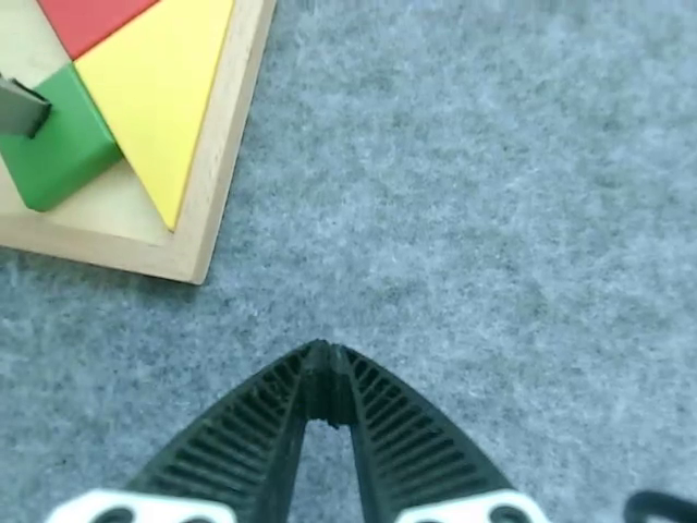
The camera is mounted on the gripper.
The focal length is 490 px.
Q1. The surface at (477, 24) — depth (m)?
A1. 0.151 meters

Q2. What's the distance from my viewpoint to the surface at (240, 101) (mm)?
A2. 151 millimeters

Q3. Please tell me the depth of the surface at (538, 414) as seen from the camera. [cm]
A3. 13.1 centimeters

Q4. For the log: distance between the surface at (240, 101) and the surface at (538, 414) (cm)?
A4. 12.4 centimeters

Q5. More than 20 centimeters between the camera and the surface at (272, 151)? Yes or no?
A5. no

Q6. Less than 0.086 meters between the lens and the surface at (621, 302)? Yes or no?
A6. no

